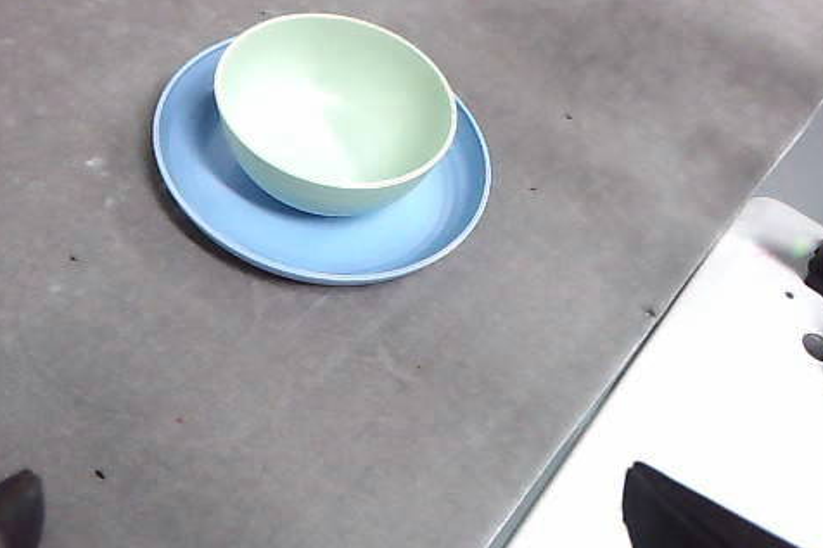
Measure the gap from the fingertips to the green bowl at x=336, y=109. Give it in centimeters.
approximately 40.6 centimeters
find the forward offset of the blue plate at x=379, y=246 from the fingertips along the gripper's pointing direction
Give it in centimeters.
approximately 32.6 centimeters
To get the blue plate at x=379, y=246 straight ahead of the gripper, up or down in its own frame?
down
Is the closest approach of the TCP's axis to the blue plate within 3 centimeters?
no
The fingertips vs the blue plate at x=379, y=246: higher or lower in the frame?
lower
